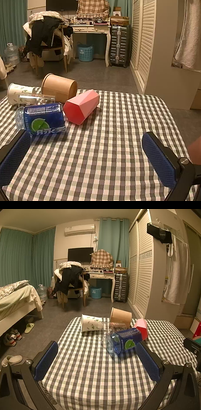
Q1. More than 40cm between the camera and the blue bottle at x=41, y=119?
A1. no

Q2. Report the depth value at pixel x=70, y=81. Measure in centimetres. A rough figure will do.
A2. 37cm or so.

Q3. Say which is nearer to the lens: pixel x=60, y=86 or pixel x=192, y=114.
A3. Pixel x=60, y=86 is closest.

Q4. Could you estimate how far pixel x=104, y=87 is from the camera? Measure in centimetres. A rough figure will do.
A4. 164cm.

